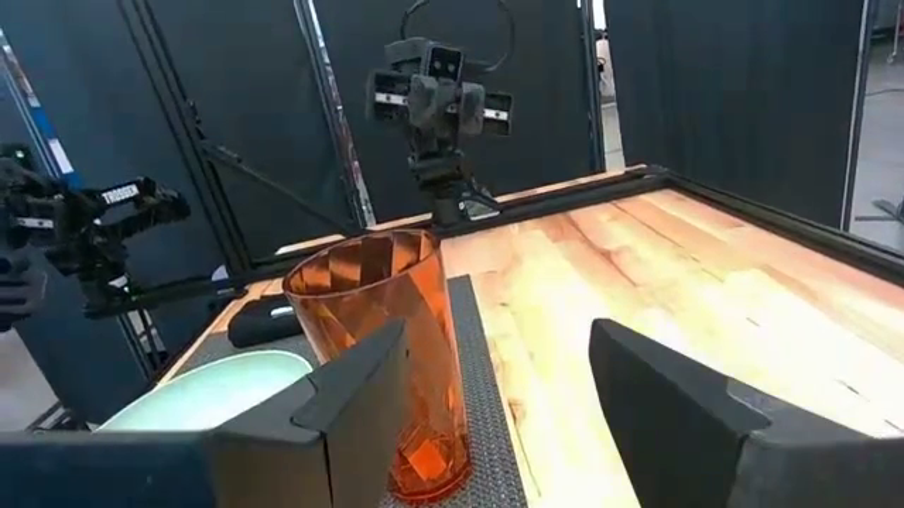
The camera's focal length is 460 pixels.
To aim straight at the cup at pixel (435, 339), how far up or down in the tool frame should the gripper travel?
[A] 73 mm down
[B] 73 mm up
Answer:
A
